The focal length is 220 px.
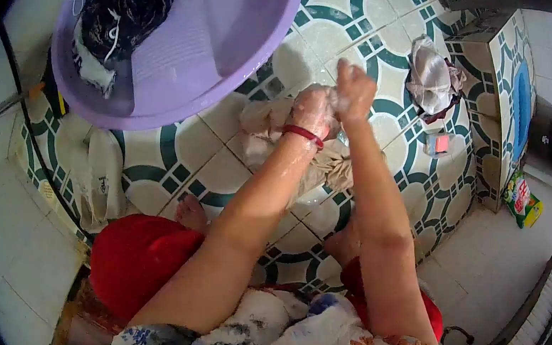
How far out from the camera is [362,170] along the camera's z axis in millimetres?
324

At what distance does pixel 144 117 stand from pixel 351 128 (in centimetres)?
33.5

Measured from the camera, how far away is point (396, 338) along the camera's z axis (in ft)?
0.51

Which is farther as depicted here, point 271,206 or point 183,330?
point 271,206

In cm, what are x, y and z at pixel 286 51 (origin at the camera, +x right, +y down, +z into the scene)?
(1.8, -27.6, 44.4)

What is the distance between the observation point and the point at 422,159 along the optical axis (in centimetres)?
60.9

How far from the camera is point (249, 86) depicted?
45.6cm

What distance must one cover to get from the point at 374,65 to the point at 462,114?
1.516 feet

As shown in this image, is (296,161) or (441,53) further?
(441,53)

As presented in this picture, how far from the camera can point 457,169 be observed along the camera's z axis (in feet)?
2.19

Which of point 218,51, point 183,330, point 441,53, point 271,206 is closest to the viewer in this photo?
point 183,330

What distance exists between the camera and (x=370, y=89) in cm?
30.6

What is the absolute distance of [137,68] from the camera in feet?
0.95

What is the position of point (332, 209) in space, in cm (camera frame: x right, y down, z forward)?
(16.3, 10.8, 61.5)

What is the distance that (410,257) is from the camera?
0.24m

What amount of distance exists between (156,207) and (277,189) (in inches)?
14.65

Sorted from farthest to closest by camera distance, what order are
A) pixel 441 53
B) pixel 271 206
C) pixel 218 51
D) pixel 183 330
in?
1. pixel 441 53
2. pixel 218 51
3. pixel 271 206
4. pixel 183 330

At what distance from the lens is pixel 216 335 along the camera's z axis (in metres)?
0.15

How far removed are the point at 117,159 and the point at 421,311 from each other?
2.091ft

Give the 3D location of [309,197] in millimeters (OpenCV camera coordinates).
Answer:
(92, 69, 589)

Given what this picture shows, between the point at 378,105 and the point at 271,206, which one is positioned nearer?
the point at 271,206

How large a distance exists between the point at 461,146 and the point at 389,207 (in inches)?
26.35

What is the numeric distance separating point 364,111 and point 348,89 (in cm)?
4.8
